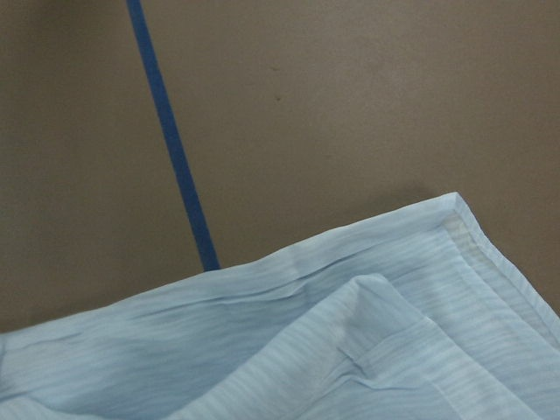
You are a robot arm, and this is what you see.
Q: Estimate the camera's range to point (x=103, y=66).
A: Approx. 28.5 centimeters
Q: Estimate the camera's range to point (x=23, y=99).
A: Approx. 28.8 centimeters
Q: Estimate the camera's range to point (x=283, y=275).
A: Approx. 23.6 centimeters
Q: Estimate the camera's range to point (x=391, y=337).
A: Approx. 21.8 centimeters
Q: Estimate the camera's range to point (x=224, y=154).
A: Approx. 26.0 centimeters
